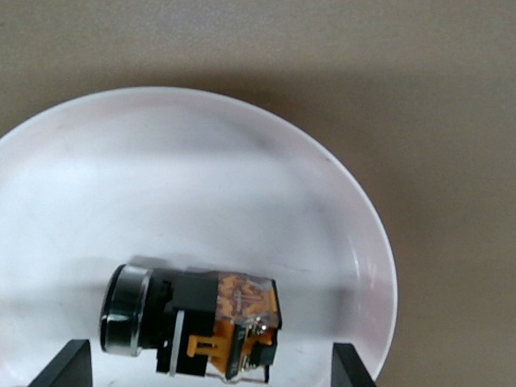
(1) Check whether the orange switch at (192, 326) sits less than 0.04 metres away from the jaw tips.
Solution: yep
